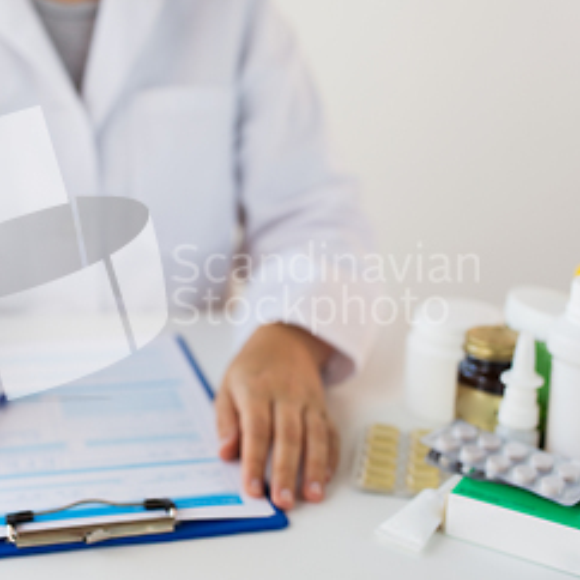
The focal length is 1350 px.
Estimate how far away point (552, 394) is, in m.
0.84
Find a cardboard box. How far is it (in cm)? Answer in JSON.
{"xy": [538, 526], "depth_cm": 76.2}
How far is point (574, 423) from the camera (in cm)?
82.9
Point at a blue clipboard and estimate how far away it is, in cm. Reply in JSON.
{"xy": [8, 552], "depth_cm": 76.6}
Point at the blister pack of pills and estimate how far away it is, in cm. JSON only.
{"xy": [521, 466], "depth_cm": 79.1}
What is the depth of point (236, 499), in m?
0.82
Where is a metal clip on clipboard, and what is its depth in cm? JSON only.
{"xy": [92, 528], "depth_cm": 77.9}
